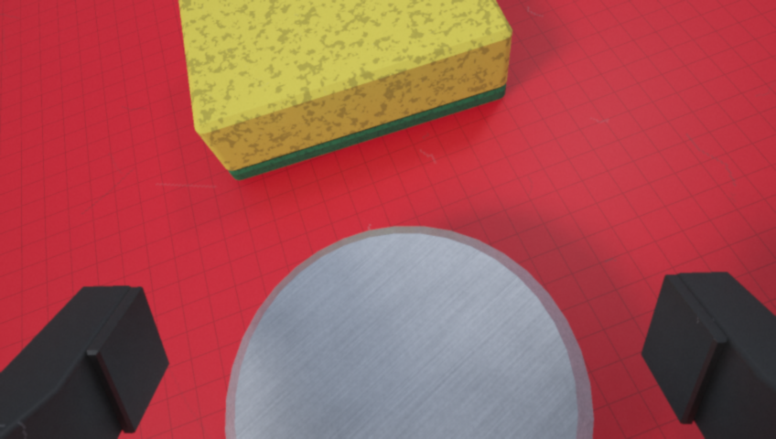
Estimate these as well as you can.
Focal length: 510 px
Gripper needs to go left or right to reach pixel <522, 118>?
right
Gripper needs to go left or right to reach the sponge at <334, 71>?
left
Gripper needs to go left or right to reach pixel <497, 238>?
right
Moving forward 2.5 inches along where it's aimed, does the hand stay short of the sponge at <334, 71>?
yes
How far does the camera sit from the can at <409, 347>? Give it in inches.
roughly 4.7 inches
